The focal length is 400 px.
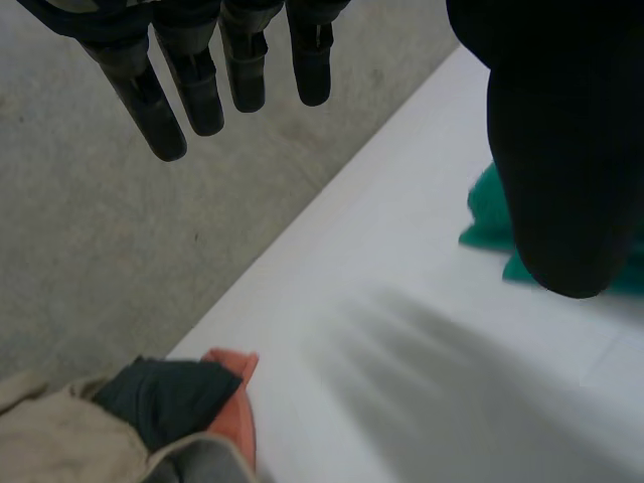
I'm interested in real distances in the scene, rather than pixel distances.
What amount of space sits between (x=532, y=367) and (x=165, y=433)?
10.80 inches

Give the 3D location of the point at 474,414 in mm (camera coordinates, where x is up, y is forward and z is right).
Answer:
(-90, 209, 81)

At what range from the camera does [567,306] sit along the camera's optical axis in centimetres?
21.5

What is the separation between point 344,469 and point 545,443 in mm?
118

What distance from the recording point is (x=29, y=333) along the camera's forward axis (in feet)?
1.879

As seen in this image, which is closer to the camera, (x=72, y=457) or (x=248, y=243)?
(x=72, y=457)

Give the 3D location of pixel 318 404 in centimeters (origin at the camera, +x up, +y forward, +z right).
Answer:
(-12.0, 29.6, -0.3)

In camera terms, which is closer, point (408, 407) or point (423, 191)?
point (408, 407)

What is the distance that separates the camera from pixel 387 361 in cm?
27.9

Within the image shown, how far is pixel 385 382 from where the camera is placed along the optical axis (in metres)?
0.266

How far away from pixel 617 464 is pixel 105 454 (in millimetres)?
316

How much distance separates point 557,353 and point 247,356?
0.301 meters

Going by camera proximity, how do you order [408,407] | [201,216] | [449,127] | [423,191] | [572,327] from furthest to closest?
[201,216] → [449,127] → [423,191] → [408,407] → [572,327]

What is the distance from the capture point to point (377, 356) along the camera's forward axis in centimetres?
28.9

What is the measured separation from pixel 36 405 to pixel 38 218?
0.286 metres

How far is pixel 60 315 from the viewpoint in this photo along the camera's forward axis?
0.583 metres

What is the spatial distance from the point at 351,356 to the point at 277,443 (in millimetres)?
86

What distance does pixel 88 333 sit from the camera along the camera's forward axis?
601mm

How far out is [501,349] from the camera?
0.224m

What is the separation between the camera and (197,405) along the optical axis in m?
0.342

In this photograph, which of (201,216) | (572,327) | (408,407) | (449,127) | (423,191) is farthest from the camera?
(201,216)

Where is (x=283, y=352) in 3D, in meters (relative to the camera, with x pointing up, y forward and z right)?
(-0.105, 0.384, -0.039)

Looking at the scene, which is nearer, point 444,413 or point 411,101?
point 444,413
